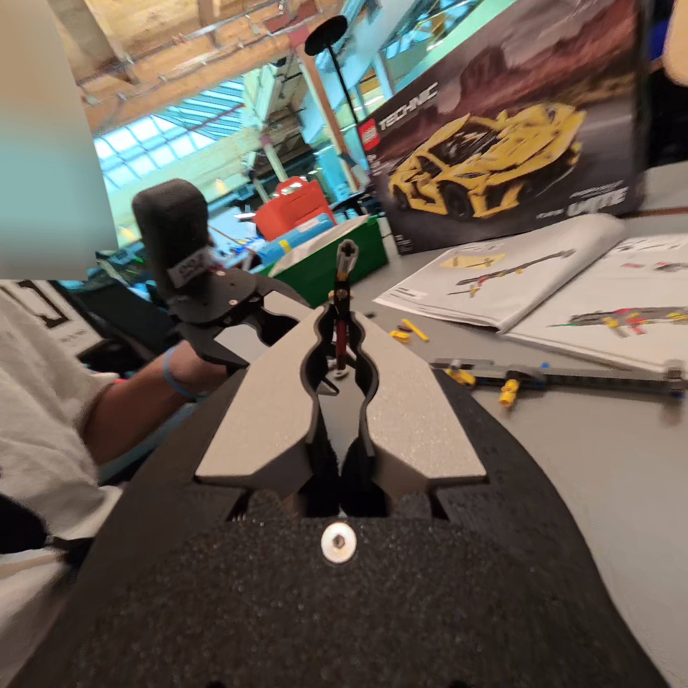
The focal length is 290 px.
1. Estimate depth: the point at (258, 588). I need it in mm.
44
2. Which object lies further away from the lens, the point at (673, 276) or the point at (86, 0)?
point at (86, 0)
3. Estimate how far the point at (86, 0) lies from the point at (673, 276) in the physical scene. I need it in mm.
4705
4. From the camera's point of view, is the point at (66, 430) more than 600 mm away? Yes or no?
no
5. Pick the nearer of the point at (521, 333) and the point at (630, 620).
point at (630, 620)
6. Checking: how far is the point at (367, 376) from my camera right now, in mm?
100
